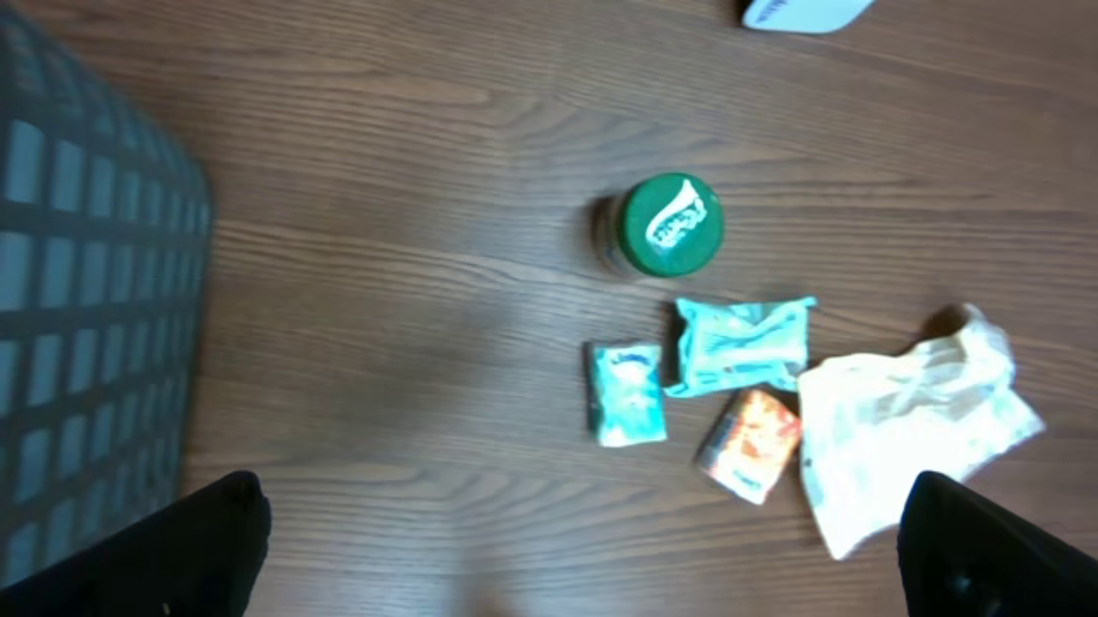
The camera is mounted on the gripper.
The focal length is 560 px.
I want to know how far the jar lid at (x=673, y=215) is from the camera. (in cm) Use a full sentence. The jar lid at (x=673, y=215) appears at a camera distance of 34.5 cm.
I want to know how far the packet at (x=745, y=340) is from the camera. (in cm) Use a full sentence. The packet at (x=745, y=340) appears at a camera distance of 42.1 cm.
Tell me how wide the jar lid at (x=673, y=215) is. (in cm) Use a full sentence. Edge to edge, the jar lid at (x=673, y=215) spans 6.7 cm.
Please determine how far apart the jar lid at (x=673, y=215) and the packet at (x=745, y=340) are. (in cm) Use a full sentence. Going straight from the jar lid at (x=673, y=215) to the packet at (x=745, y=340) covers 13.2 cm.
